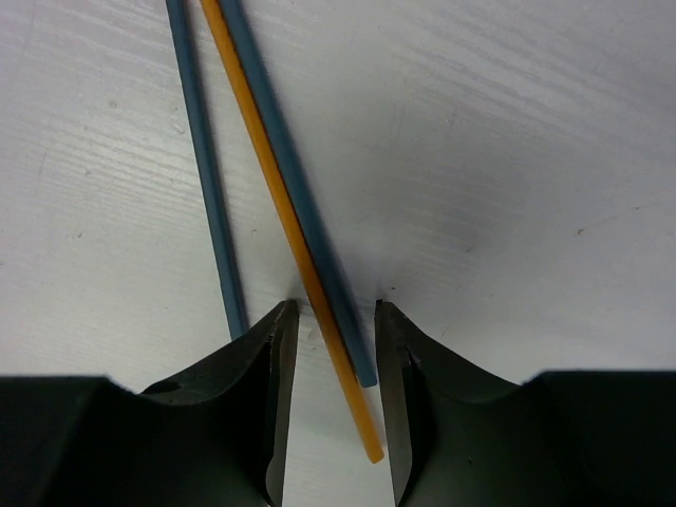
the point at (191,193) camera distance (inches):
5.0
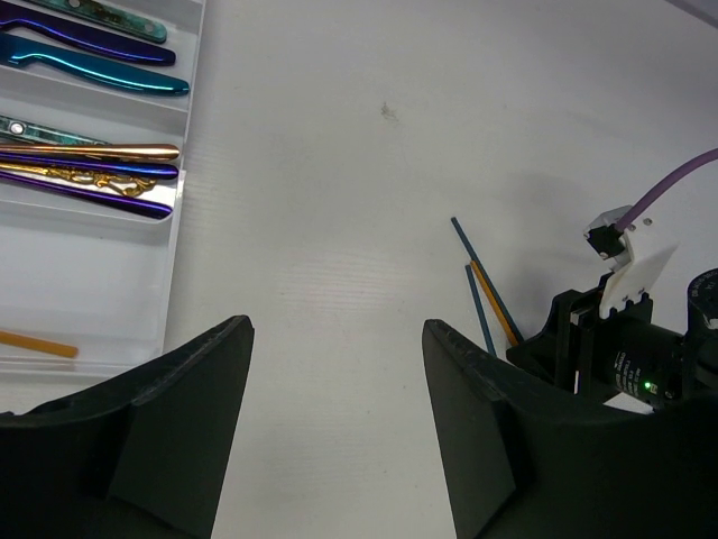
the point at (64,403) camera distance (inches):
3.0
